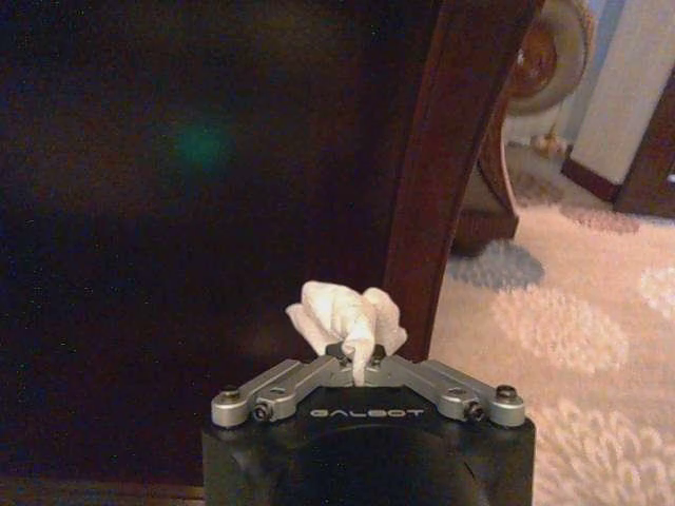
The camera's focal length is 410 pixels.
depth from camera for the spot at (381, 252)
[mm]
444 millimetres

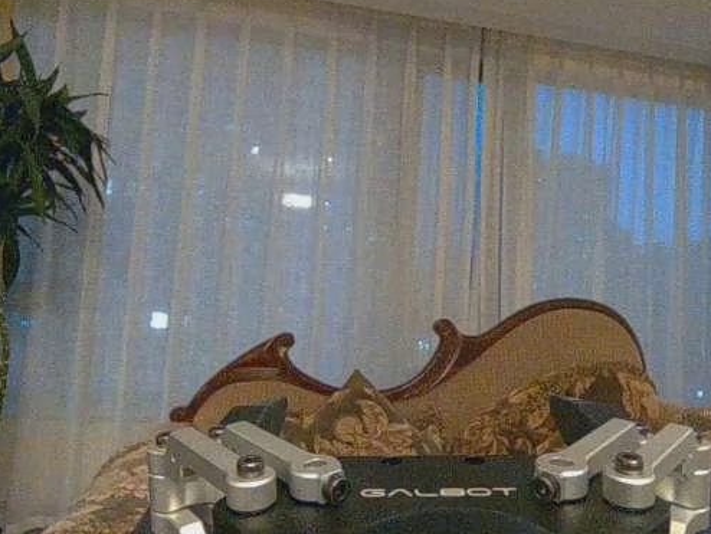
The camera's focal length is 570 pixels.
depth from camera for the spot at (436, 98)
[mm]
2728 millimetres

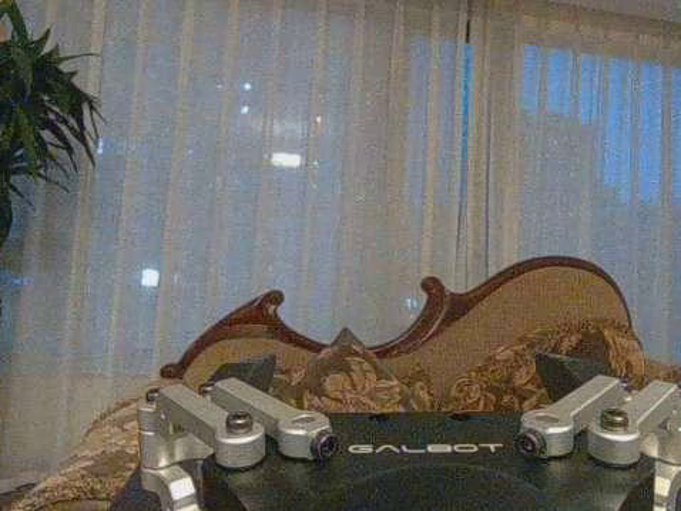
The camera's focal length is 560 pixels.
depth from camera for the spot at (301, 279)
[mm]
2626 millimetres

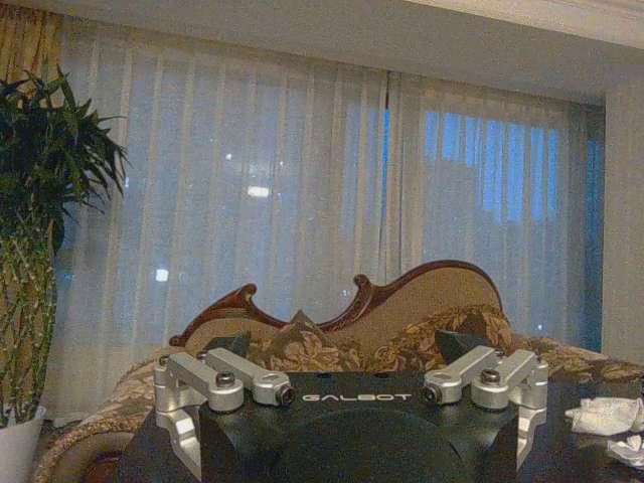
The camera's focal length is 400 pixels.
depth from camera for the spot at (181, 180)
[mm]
2494 millimetres

